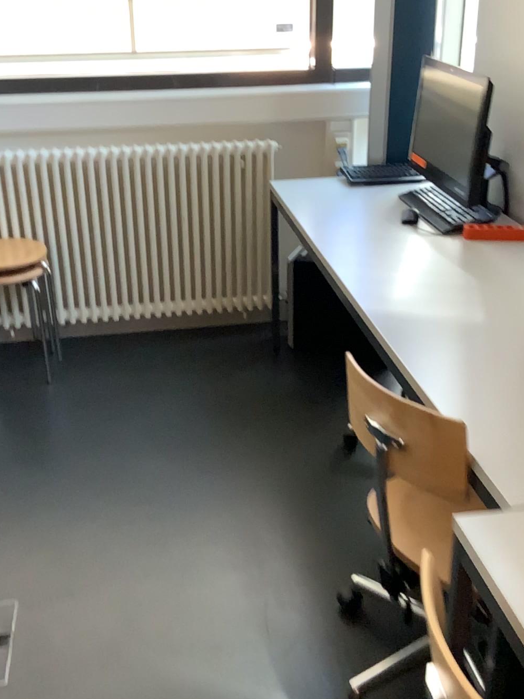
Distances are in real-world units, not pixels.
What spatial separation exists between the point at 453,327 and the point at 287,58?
199 cm

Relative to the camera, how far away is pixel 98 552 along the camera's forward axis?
2.40m

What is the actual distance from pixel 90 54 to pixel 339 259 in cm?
167

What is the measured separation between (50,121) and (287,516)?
6.13 feet

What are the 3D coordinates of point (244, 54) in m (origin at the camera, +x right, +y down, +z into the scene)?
(-0.08, -1.26, 3.56)

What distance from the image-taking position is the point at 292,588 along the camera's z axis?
226cm

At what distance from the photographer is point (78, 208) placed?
3.48 meters

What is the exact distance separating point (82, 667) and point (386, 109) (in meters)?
2.29

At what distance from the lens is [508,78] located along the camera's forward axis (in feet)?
8.97

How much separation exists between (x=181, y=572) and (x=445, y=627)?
41.5 inches

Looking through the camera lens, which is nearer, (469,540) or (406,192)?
(469,540)

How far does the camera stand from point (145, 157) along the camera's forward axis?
341cm

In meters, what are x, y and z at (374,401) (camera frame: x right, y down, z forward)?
(0.22, 0.10, 1.65)

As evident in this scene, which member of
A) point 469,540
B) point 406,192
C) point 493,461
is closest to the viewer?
point 469,540

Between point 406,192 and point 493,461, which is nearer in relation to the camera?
point 493,461

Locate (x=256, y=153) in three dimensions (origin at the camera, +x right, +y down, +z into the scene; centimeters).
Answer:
(-2, -82, 350)

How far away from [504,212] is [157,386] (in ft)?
4.72

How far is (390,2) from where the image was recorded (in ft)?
10.2

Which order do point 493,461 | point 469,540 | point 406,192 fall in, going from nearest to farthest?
point 469,540 < point 493,461 < point 406,192

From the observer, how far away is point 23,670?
2.01 meters

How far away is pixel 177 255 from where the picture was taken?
3.65 m

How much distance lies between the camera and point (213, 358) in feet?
11.5
